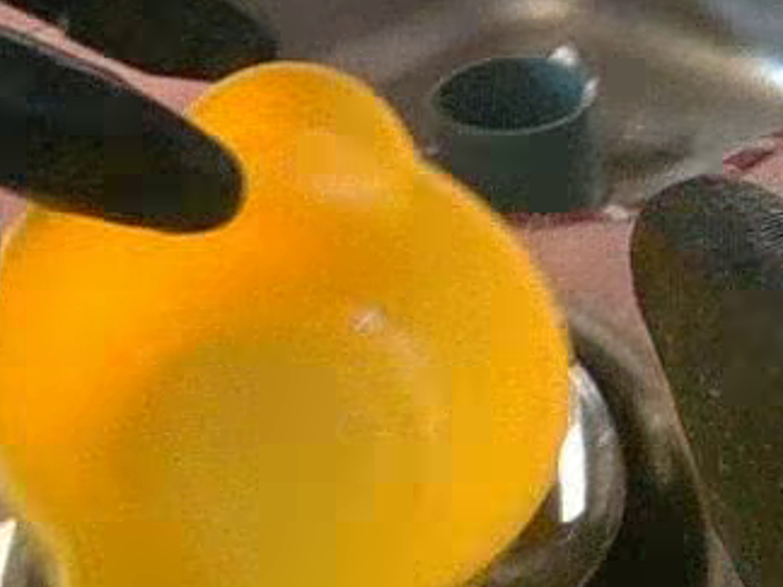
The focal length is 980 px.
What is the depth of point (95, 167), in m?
0.166
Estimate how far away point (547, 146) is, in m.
0.452
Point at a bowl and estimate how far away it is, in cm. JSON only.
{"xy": [283, 368], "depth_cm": 20.6}
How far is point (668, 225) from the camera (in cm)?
9.2
